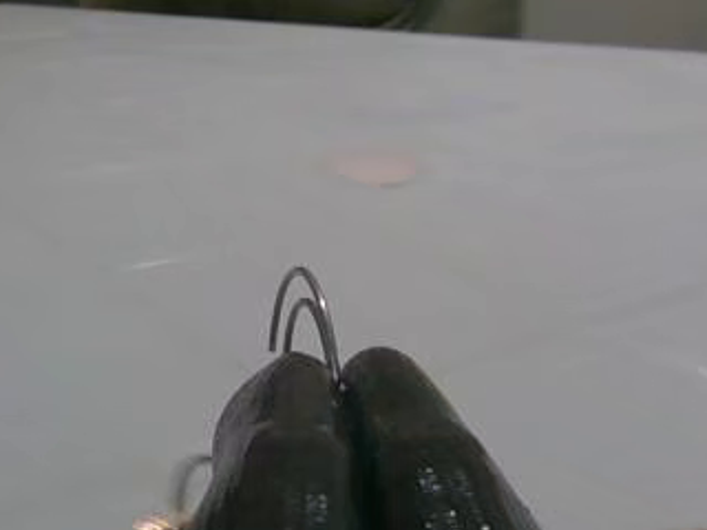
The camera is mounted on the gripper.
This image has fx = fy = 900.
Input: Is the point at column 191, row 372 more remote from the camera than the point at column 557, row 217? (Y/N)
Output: N
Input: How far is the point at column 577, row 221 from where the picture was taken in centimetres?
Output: Maybe 39.0 cm.
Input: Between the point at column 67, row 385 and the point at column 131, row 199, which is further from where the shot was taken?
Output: The more distant is the point at column 131, row 199.
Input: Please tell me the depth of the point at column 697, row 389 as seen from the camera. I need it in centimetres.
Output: Roughly 26.3 cm from the viewpoint.
